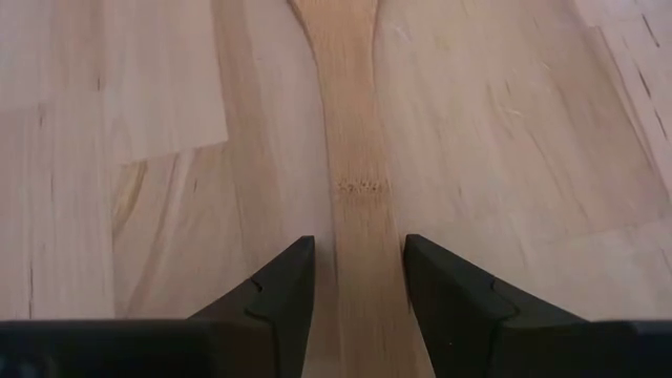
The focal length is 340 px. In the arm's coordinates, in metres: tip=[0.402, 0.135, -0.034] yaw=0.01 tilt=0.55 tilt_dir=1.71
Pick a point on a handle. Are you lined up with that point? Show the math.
Handle: pixel (357, 189)
Spot straight below the gripper: (365, 248)
Gap right in the image ≈ -0.003 m
Gap up in the image ≈ 0.019 m
Image right, in the arm's axes = (cos(yaw), sin(yaw)) = (cos(0.01), sin(0.01)) = (1.000, 0.010)
Image up, in the arm's axes = (-sin(yaw), cos(yaw)) = (-0.010, 1.000)
Move = gap right × image right + gap up × image up = -0.003 × (1.000, 0.010) + 0.019 × (-0.010, 1.000) = (-0.003, 0.019) m
New position = tip + move = (0.402, 0.135) + (-0.003, 0.019) = (0.399, 0.154) m
Length of the move = √((-0.003)² + 0.019²) = 0.019 m
Lined up (within 0.02 m)? 0.019 < 0.02, so yes
